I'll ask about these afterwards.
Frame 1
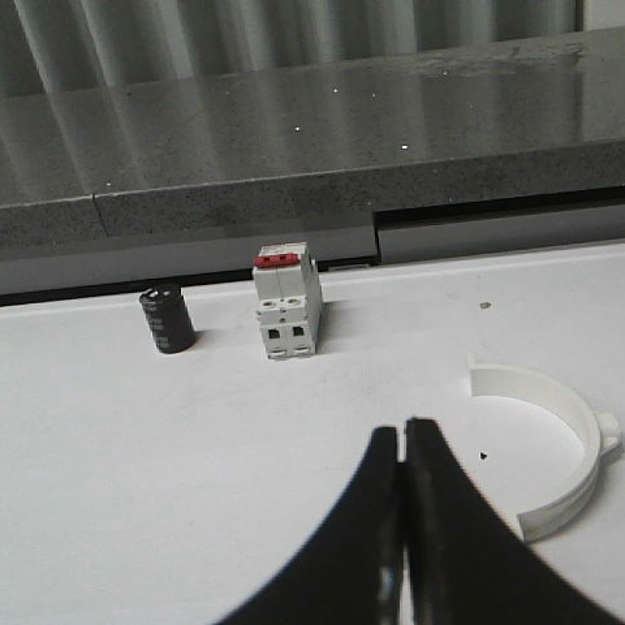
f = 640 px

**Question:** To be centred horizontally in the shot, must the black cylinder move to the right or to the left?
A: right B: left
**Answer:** A: right

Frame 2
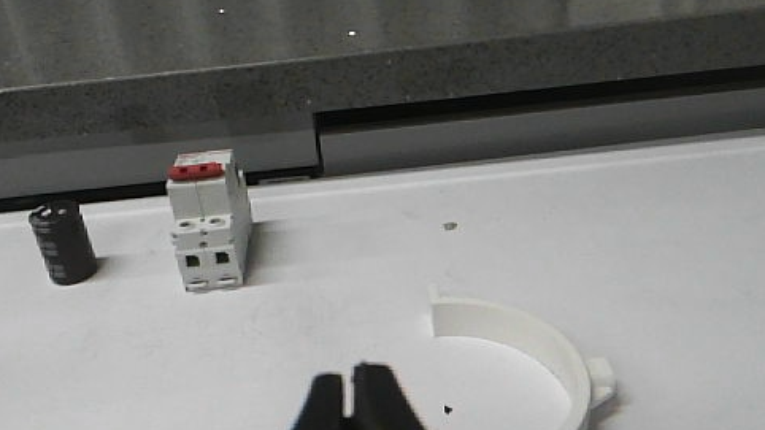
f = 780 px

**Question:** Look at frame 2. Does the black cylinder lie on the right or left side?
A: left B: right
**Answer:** A: left

